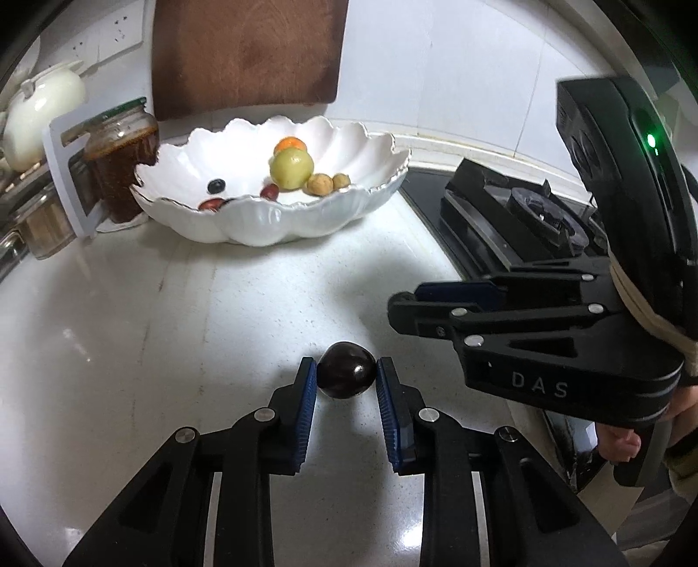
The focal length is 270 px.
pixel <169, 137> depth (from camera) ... 299 millimeters
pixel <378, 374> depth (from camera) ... 115 millimeters
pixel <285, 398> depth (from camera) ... 88 millimeters
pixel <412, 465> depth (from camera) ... 62 millimeters
